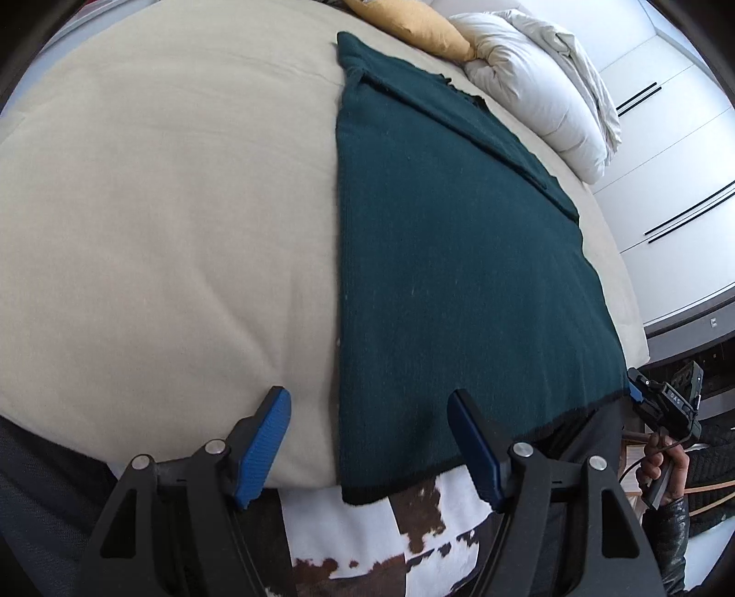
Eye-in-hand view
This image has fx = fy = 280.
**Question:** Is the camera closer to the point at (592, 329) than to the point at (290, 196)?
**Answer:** Nope

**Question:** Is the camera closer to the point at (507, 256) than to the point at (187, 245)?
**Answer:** Nope

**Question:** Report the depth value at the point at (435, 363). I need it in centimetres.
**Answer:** 14.4

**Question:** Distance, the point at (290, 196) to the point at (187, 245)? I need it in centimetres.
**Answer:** 5.9

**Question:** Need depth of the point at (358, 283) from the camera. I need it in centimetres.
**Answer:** 13.6

